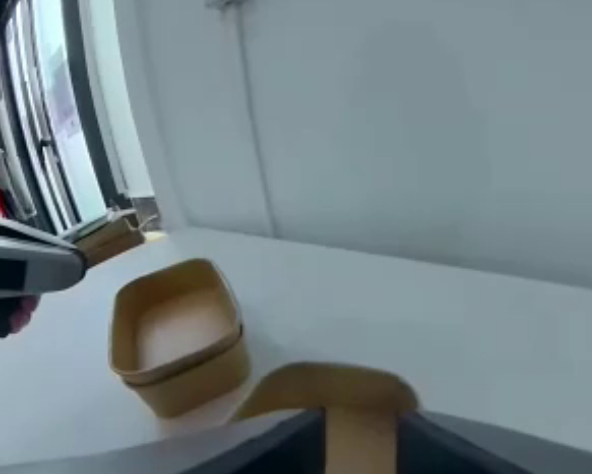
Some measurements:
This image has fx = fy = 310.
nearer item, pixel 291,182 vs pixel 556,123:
pixel 556,123
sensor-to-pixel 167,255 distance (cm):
66.6
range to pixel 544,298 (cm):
28.5
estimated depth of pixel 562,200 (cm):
34.3
